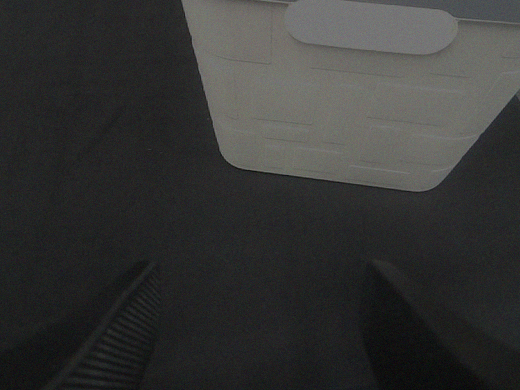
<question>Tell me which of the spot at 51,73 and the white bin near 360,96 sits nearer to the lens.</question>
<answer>The white bin near 360,96</answer>
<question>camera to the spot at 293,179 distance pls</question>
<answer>387 mm</answer>
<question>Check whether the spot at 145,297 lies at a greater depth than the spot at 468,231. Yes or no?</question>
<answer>No</answer>
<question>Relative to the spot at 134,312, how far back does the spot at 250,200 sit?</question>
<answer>278 mm</answer>
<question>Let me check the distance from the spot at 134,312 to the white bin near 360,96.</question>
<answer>223 mm</answer>
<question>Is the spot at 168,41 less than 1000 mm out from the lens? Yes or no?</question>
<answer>Yes</answer>
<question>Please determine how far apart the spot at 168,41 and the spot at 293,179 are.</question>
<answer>242 mm</answer>
